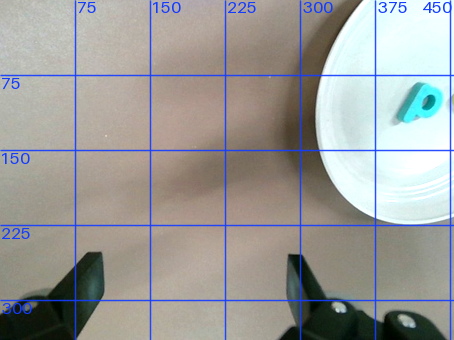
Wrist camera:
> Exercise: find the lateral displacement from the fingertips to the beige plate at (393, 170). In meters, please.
Right 0.155 metres
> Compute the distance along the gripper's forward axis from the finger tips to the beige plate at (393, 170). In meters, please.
~0.093 metres
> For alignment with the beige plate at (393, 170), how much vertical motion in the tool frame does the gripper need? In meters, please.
Up 0.030 metres
